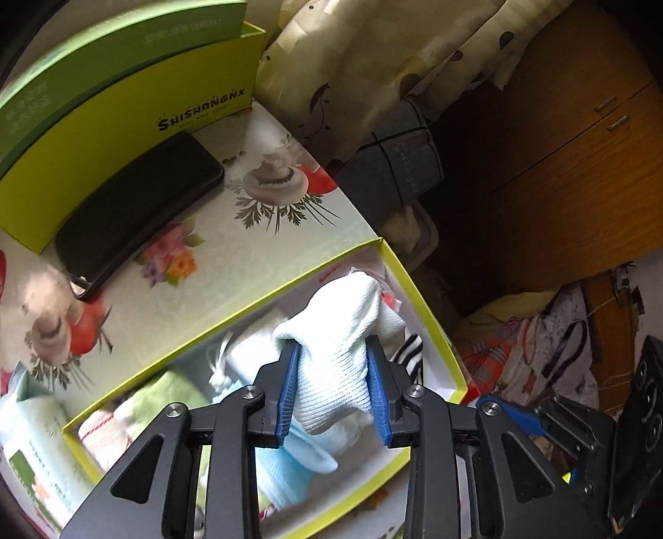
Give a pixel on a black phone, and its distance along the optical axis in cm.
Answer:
(137, 207), 15.3 cm

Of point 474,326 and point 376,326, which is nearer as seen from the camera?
point 376,326

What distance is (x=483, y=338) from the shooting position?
73.0cm

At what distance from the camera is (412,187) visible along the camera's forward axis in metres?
0.524

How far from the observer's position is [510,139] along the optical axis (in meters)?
0.509

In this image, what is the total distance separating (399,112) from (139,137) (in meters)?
0.524

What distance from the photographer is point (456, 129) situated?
0.607m

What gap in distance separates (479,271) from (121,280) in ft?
3.308

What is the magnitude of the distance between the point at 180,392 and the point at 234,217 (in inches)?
5.31

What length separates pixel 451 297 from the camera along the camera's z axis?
3.285ft

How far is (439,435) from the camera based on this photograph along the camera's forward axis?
56 mm

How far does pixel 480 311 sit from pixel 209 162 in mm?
928

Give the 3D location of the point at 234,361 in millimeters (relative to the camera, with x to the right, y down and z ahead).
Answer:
(-56, 48, 137)

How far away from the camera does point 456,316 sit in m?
0.973

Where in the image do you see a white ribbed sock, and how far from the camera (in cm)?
[336,328], 10.3 cm

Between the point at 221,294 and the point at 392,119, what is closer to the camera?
the point at 221,294

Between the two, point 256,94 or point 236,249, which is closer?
point 236,249

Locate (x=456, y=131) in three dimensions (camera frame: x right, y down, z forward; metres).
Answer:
(0.385, -0.449, 0.613)

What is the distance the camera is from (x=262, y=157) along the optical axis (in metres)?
0.212
